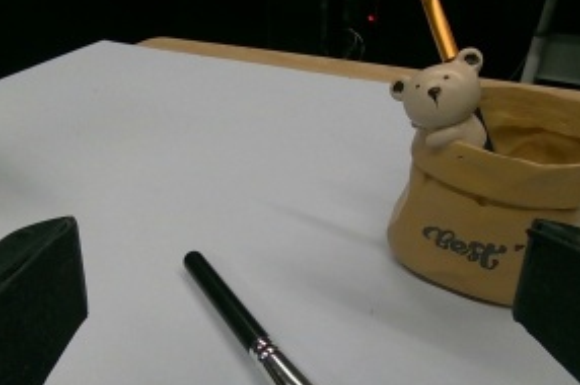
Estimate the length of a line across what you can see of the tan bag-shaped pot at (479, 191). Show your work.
True span ≈ 9.7 cm
Edge pixels: (450, 288), (547, 94)
Apparent span = √((547 − 450)² + (288 − 94)²) = 217 px
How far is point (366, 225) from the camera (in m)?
0.26
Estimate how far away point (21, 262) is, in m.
0.07
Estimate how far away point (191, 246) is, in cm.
25.7
